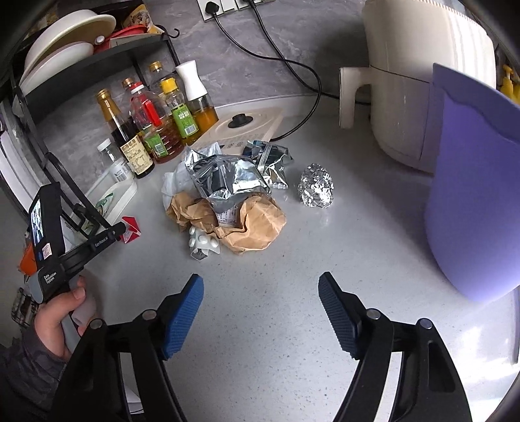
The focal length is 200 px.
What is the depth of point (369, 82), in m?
0.212
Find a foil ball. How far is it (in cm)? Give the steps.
Pixel: (317, 186)
Edges: (298, 184), (333, 186)
Apparent span = sqrt((333 - 298)^2 + (186 - 184)^2) = 35 px
True span ≈ 3.8 cm
Depth = focal length * true span / apparent span = 200 * 3.8 / 35 = 21.7 cm
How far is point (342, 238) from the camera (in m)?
0.189
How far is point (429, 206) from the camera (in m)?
0.147
